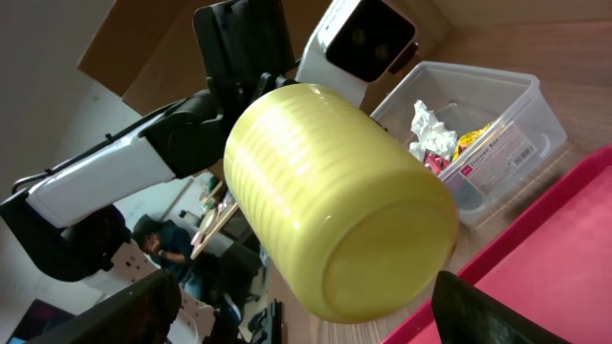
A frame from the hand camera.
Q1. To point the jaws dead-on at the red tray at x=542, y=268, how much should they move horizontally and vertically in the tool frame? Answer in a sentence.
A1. Move 23.9 centimetres to the right and 14.4 centimetres down.

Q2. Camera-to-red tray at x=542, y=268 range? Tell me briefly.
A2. 30.7 centimetres.

